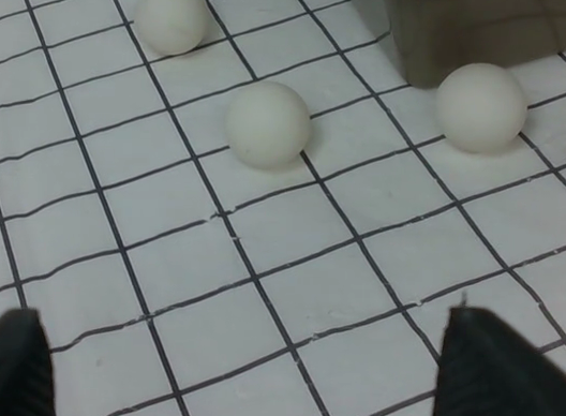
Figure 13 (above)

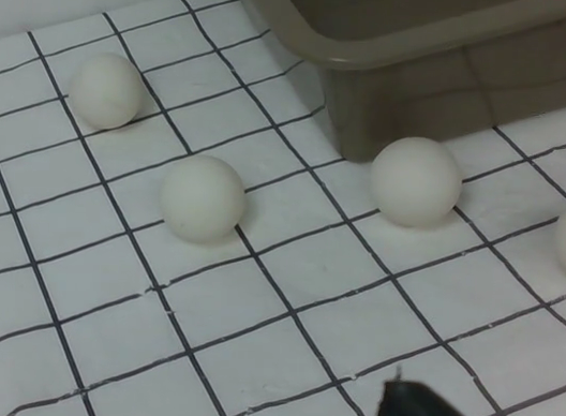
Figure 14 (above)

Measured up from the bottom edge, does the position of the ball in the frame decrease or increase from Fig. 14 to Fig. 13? Increase
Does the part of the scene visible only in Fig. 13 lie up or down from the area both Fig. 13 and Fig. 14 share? Down
